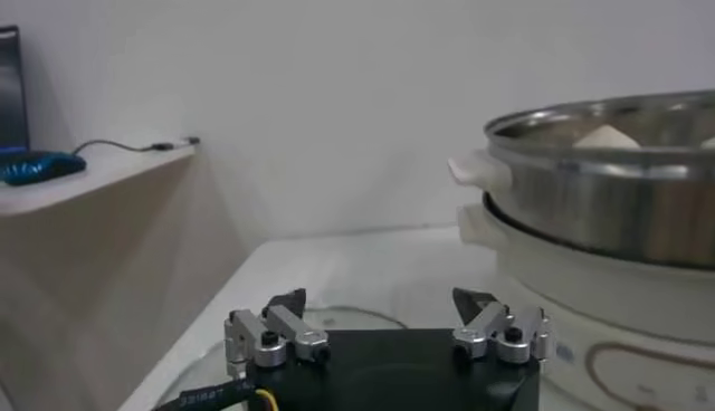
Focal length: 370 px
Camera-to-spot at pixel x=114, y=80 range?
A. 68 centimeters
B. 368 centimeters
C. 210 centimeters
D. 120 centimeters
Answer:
A
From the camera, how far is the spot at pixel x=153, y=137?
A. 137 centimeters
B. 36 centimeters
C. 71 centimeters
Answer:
C
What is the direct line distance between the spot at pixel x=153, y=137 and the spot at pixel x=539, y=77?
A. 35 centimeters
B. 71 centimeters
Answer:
B
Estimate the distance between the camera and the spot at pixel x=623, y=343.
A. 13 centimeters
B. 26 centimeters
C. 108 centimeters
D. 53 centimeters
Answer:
B
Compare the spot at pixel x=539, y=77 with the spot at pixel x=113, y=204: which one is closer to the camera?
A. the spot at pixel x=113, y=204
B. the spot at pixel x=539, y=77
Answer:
B
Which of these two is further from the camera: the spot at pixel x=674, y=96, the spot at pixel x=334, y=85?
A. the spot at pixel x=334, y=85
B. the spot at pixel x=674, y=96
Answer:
A
